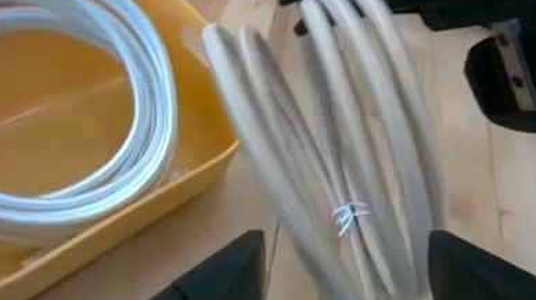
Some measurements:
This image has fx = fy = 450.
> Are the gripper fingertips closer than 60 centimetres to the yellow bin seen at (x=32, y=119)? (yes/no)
Yes.
